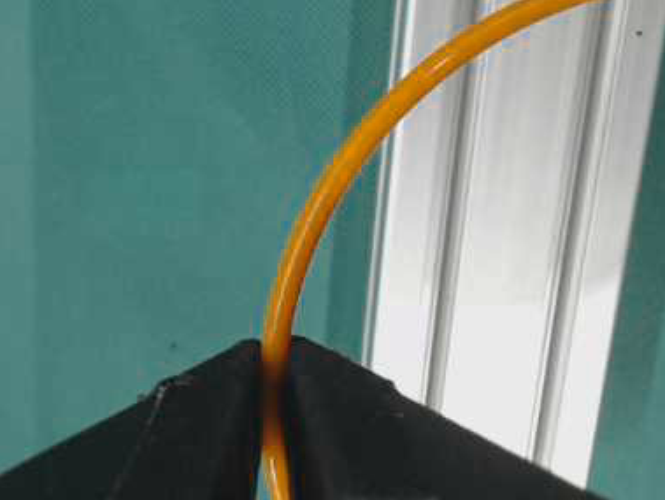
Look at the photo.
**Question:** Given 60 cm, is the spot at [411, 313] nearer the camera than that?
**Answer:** yes

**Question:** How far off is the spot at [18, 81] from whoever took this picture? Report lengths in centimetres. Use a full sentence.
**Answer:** The distance between the lens and the spot at [18, 81] is 28.9 cm.

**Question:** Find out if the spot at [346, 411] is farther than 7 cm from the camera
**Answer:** yes

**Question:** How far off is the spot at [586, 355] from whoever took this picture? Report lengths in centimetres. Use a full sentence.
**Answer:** The distance from the camera to the spot at [586, 355] comes out to 29.0 cm.

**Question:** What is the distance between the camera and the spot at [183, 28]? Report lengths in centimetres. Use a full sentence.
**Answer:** From the look of it, the spot at [183, 28] is 28.7 cm from the camera.

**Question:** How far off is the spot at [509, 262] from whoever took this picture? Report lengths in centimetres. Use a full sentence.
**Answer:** Looking through the camera, the spot at [509, 262] is about 28.2 cm away.

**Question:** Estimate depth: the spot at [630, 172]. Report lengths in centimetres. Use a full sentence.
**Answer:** The camera depth at the spot at [630, 172] is 27.5 cm.

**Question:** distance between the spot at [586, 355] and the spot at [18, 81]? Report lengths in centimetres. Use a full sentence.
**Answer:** The distance from the spot at [586, 355] to the spot at [18, 81] is 16.0 cm.

